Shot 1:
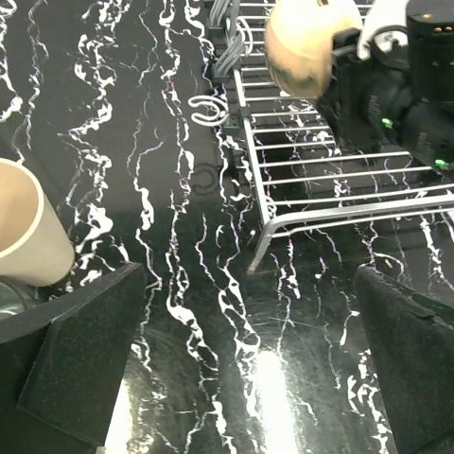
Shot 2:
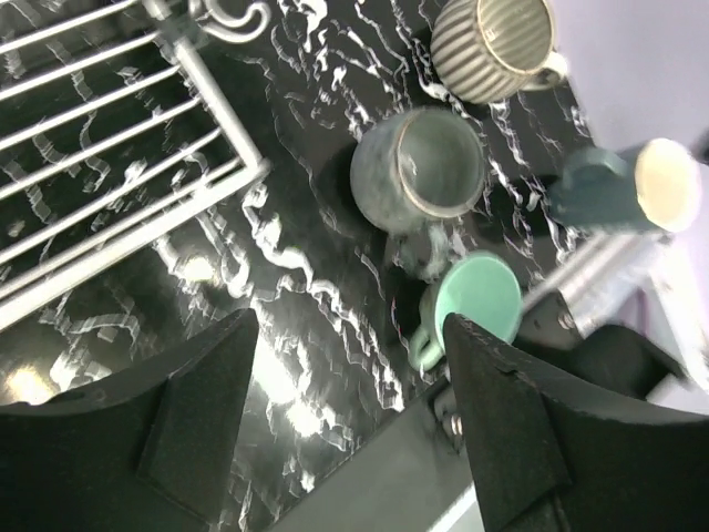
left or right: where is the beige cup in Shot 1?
left
